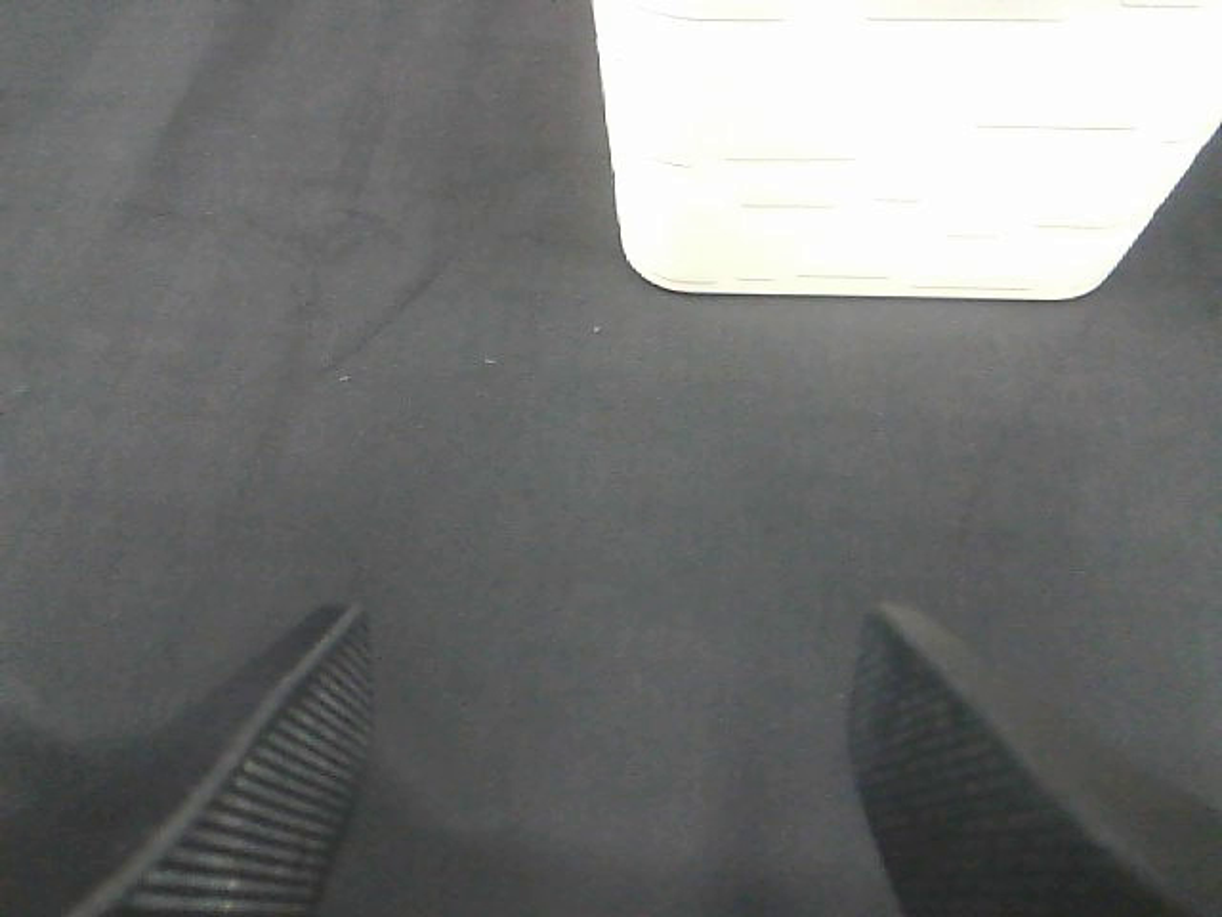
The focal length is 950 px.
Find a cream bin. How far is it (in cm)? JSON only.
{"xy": [879, 153], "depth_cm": 34.5}
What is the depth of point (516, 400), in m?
0.397
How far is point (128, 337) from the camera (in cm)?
42.1
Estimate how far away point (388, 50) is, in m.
0.525
